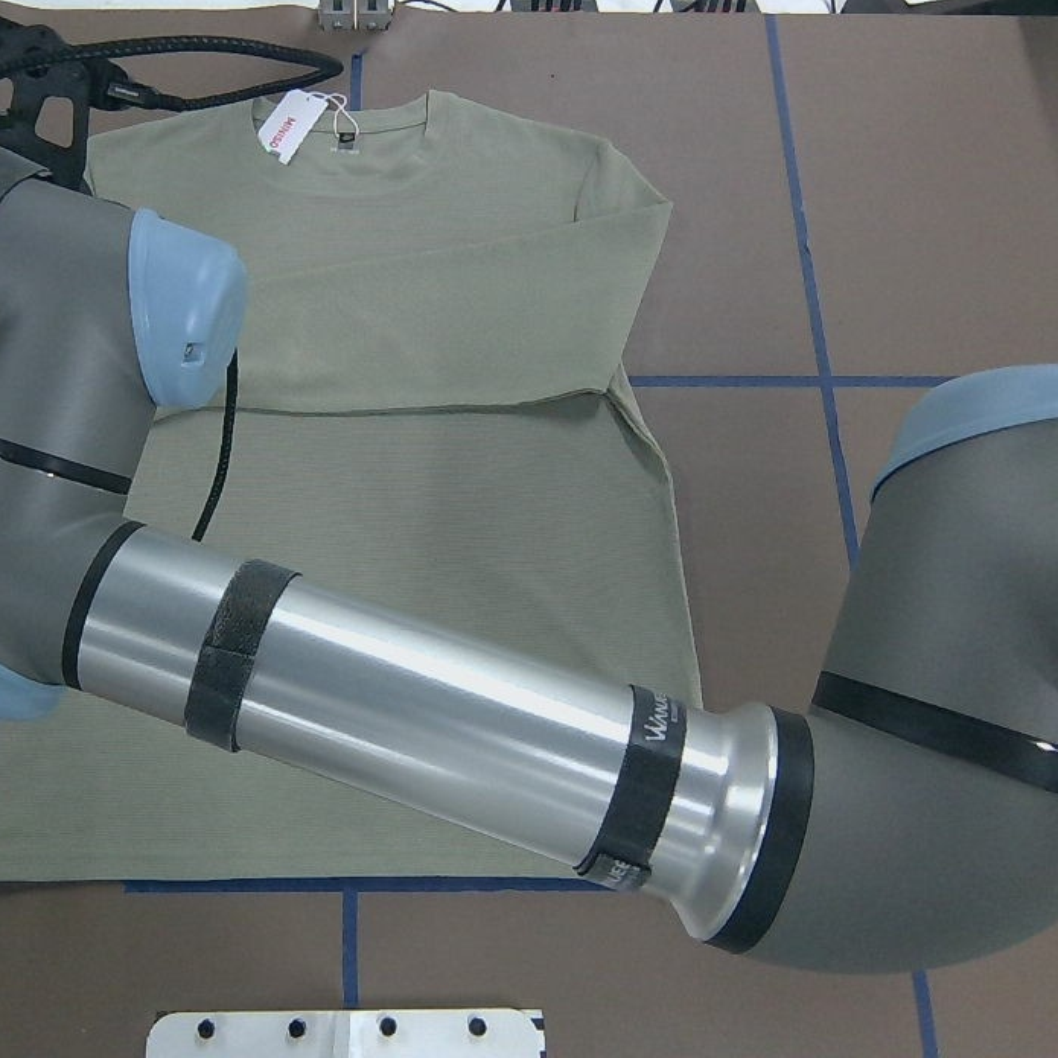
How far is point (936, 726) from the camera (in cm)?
37.4
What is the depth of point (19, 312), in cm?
43.3
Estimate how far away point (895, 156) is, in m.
0.984
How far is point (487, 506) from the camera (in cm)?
85.8
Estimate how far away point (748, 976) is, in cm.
73.7
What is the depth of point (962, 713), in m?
0.370
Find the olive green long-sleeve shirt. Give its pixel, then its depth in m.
(440, 401), 0.888 m
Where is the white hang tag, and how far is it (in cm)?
(294, 117), 98.4 cm
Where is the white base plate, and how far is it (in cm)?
(361, 1031), 70.5 cm
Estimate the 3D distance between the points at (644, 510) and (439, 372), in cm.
20.4
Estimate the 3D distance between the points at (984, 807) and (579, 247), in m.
0.662
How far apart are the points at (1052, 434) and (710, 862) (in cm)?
19.3
